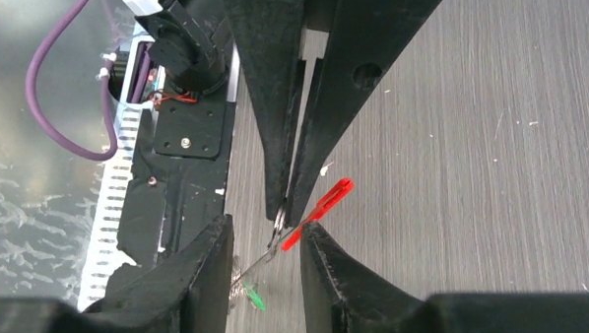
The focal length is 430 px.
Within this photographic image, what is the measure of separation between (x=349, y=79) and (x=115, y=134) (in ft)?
1.264

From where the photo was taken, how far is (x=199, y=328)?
0.080 meters

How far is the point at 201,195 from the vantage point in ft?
1.424

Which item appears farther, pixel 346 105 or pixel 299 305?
pixel 299 305

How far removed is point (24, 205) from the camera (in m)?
0.415

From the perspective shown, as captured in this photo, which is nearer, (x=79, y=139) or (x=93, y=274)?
(x=93, y=274)

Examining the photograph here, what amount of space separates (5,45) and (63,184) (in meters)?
0.188

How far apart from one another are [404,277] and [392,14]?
36.7 centimetres

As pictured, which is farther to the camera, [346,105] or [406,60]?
[406,60]

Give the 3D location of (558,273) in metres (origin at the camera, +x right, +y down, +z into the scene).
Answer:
(0.266, 0.108, 0.436)

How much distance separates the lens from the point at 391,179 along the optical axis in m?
0.455

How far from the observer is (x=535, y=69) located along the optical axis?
0.512m

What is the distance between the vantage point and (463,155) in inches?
18.51

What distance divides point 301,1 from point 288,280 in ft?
1.150

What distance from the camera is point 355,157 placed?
0.460 m

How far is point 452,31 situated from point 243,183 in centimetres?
31.1

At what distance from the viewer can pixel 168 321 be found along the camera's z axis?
0.062 meters

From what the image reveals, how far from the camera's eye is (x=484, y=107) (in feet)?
1.609

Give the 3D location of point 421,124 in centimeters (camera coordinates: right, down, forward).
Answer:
(13.9, -4.6, 47.8)

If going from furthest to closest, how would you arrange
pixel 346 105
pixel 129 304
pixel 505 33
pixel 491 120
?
pixel 505 33 → pixel 491 120 → pixel 346 105 → pixel 129 304

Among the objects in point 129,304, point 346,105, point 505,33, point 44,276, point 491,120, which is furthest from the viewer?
point 505,33

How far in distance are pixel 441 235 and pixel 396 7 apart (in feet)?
1.256

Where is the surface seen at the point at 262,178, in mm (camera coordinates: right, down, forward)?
(-34, 13, 445)
